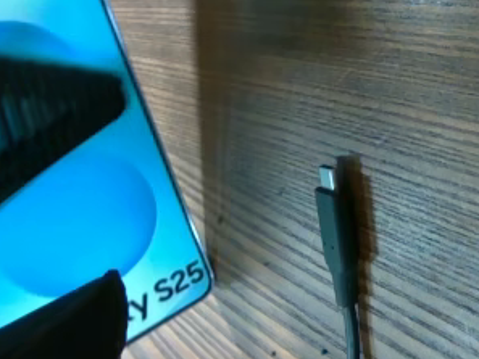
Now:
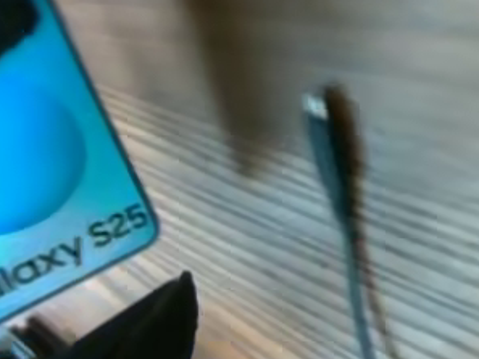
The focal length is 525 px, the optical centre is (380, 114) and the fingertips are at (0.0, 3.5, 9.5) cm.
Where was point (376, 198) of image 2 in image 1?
[384, 287]
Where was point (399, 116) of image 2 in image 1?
[412, 197]
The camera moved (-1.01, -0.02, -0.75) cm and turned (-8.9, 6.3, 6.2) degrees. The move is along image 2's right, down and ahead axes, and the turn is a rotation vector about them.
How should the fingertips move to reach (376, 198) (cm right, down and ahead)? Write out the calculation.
Match in image 1: (384, 287)
Lens distortion: small
With the camera's turn undone = (384, 287) rotated by (8.9, -6.3, -6.2) degrees = (341, 203)
Disparity in x = 341 - 376 = -35 px
Pixels from centre = 341 - 380 = -39 px
Depth = (focal length * move right - pixels from centre * move ahead) / disparity = (525 * (-1.01) - (-39) * (-0.75)) / (-35) = (-530.25 - 29.25) / (-35) = -559.5 / (-35) = 16.0 cm
Right of the camera = (x - centre x) * depth / focal length = (376 - 380) * 16.0 / 525 = -0.1 cm
Down from the camera = (y - centre y) * depth / focal length = (198 - 114) * 16.0 / 525 = 2.6 cm
From the fingertips = (right, down, depth) - fingertips = (-0.1, 2.6, 16.0) - (0.0, 3.5, 9.5) = (-0.1, -0.9, 6.5) cm
Would the fingertips close on that exact spot? no
